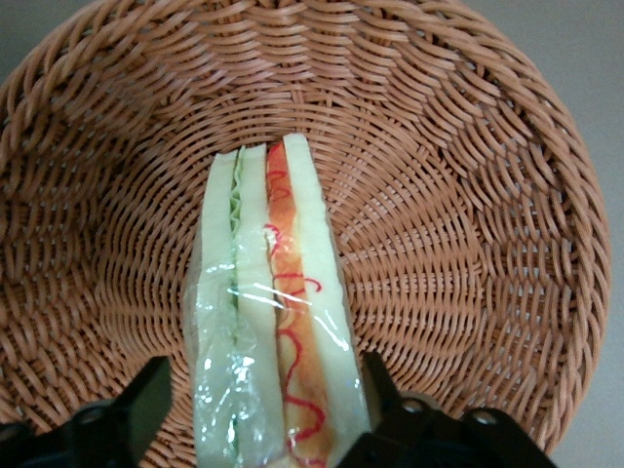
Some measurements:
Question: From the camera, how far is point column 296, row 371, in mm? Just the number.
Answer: 129

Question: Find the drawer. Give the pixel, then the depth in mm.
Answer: No drawer visible.

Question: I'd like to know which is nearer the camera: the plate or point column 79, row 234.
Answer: No plate visible.

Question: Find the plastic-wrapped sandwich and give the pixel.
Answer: column 274, row 321

